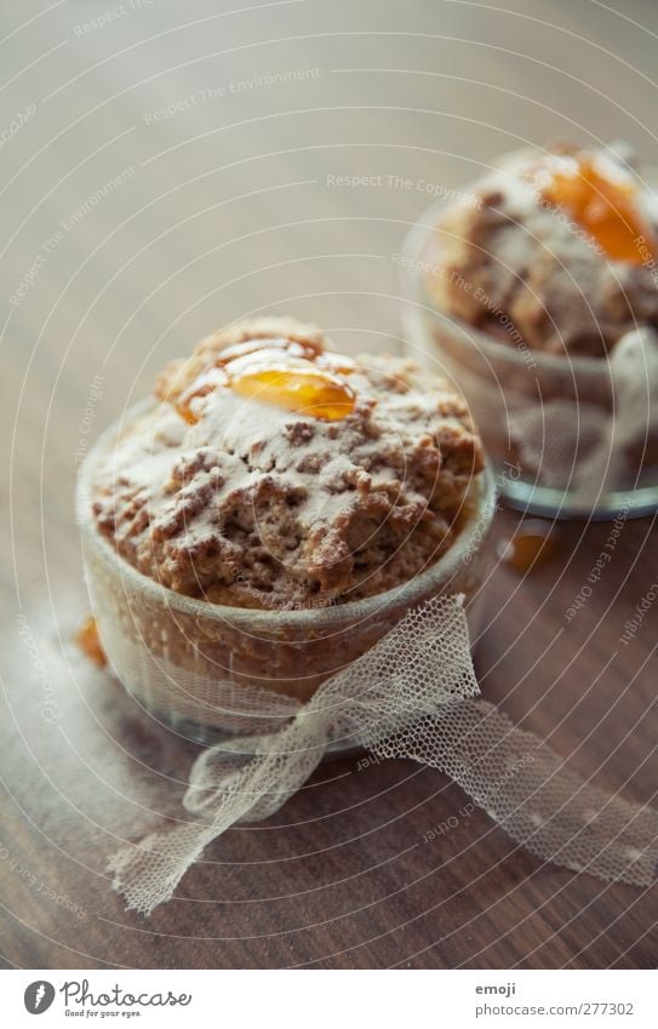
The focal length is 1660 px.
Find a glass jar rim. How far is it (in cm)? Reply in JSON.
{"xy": [280, 616], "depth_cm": 32.8}
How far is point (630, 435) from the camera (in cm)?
40.7
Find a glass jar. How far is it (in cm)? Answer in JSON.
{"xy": [249, 645], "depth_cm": 33.2}
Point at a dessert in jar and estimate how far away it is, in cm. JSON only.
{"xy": [275, 522], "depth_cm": 33.5}
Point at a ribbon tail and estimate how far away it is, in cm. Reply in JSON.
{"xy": [219, 809], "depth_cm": 34.6}
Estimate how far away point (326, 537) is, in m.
0.330
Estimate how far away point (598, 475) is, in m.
0.414
